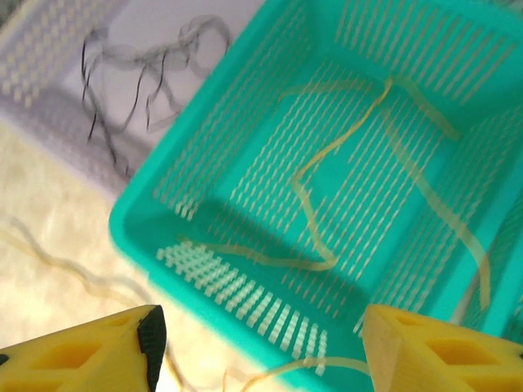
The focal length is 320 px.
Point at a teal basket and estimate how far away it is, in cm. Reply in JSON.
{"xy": [311, 65], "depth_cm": 38.6}
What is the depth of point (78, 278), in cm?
36.5
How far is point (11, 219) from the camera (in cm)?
38.9
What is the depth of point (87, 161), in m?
0.357
